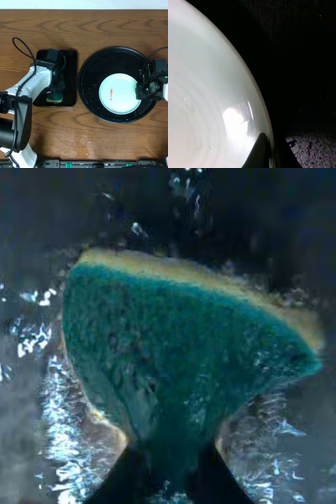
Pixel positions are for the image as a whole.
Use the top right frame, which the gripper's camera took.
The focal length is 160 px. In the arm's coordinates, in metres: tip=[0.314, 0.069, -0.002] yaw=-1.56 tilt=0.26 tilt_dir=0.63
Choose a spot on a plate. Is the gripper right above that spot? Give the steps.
Plate: at (176, 93)
Going straight down, the gripper lands at: (269, 136)
Gap right in the image: about -0.066 m
Gap up in the image: about 0.026 m
Image right, in the arm's axes = (cos(yaw), sin(yaw)) = (cos(-1.56), sin(-1.56)) = (0.011, -1.000)
Image up, in the arm's axes = (-sin(yaw), cos(yaw)) = (1.000, 0.011)
Move = gap right * image right + gap up * image up = -0.066 * (0.011, -1.000) + 0.026 * (1.000, 0.011) = (0.025, 0.066) m
Goal = tip + move = (0.314, 0.069) + (0.025, 0.066) = (0.339, 0.135) m
Distance to move = sqrt(0.025^2 + 0.066^2) = 0.071 m
Lined up (within 0.02 m)? 0.071 >= 0.02, so no
